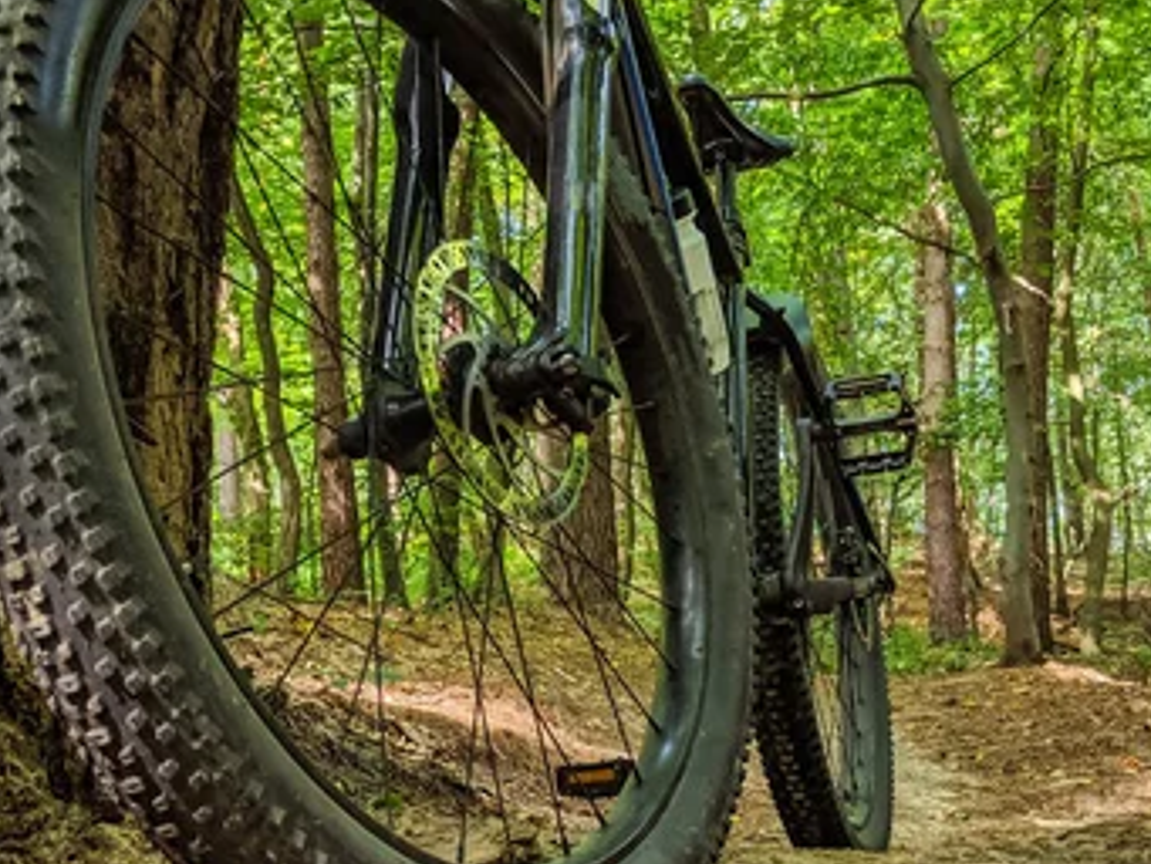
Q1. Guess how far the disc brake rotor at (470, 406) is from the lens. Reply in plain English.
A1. 39.8 inches from the camera.

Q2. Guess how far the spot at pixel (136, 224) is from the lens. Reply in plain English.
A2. 40.8 inches from the camera.

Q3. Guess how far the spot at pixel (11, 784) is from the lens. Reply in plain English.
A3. 37.9 inches from the camera.

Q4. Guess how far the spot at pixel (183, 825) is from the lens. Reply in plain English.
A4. 28.0 inches from the camera.

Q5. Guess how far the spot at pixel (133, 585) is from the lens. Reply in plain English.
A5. 28.0 inches from the camera.

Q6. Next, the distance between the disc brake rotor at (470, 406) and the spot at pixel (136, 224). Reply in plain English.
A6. Roughly 9.2 inches.

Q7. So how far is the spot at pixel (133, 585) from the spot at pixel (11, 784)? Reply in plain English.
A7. Estimated: 12.1 inches.

